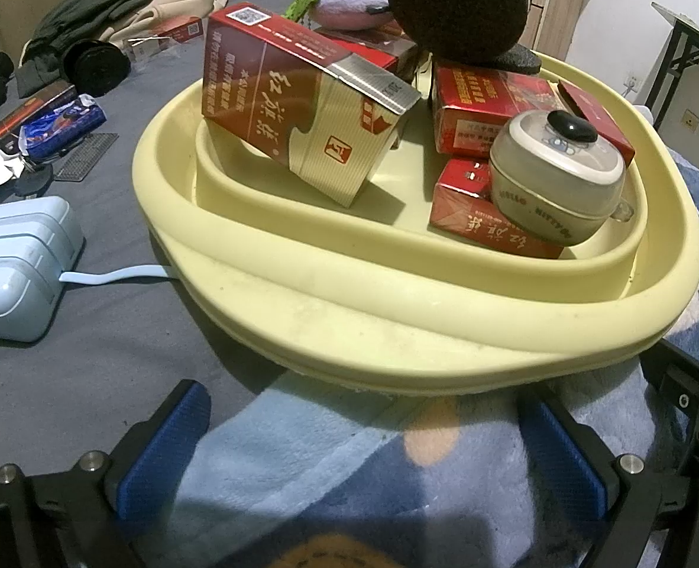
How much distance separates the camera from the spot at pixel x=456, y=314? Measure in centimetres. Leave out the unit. 7.3
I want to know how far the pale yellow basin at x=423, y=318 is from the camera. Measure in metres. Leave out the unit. 0.074
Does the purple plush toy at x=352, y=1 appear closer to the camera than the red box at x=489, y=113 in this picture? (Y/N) N
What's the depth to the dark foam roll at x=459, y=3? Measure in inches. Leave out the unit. 4.7
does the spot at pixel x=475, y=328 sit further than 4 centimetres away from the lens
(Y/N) Y
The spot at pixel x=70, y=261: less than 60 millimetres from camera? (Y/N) N
